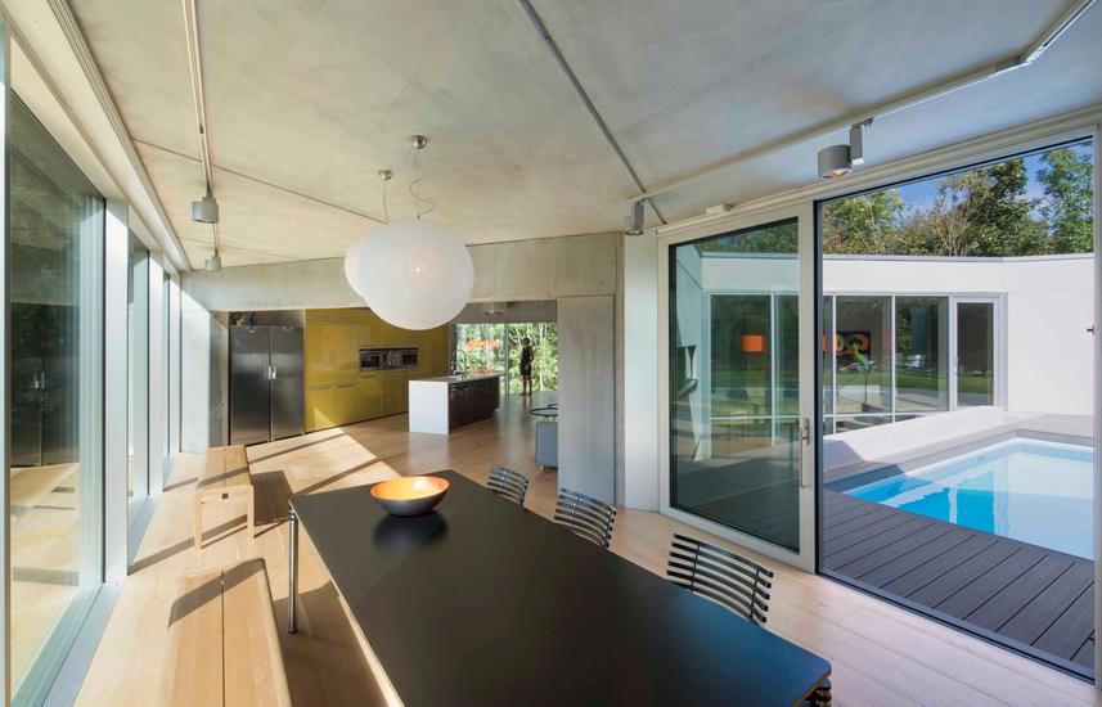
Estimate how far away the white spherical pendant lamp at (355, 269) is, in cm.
215.8
